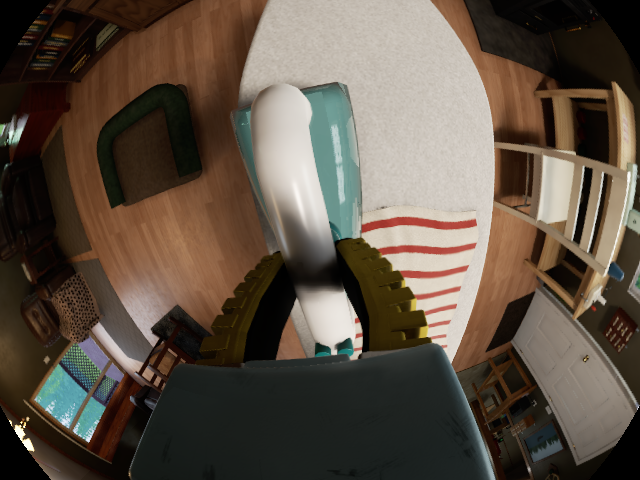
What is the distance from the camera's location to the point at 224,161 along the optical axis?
3.536 ft

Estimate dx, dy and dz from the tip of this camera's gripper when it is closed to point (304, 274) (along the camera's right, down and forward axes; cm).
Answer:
(-0.6, 0.0, -2.8)

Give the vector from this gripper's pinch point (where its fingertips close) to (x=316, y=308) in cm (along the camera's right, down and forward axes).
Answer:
(0.0, 2.2, -1.7)

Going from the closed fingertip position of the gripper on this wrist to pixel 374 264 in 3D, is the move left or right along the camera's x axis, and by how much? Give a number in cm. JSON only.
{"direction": "right", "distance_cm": 2.8}

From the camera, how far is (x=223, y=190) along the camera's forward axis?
114.7 cm

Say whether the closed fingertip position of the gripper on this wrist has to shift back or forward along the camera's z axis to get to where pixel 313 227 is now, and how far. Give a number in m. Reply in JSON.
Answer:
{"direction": "back", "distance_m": 0.038}

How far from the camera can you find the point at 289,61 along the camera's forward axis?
0.671 ft

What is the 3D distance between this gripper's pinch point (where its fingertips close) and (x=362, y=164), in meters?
0.176

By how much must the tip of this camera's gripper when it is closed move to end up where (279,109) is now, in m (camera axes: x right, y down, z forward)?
(-0.017, -0.079, -0.051)

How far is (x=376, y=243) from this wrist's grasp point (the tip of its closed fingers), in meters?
0.186

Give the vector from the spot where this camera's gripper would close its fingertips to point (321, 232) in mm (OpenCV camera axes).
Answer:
(3, -21, -34)

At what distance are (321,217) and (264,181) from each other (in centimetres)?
3.2

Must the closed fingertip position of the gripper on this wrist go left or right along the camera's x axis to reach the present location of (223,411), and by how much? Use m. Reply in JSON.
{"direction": "left", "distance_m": 0.020}

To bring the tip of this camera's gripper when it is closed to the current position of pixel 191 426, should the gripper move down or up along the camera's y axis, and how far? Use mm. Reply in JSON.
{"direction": "down", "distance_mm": 26}

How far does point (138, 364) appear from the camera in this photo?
2219 millimetres

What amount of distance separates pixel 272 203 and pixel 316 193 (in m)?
0.021

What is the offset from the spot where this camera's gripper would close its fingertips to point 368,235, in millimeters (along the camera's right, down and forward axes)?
(70, -24, 161)

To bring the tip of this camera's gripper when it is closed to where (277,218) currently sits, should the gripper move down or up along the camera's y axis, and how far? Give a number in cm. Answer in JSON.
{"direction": "up", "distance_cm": 2.8}

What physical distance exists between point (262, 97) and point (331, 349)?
0.539ft

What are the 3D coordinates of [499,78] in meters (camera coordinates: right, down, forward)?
(1.172, -1.055, 0.779)
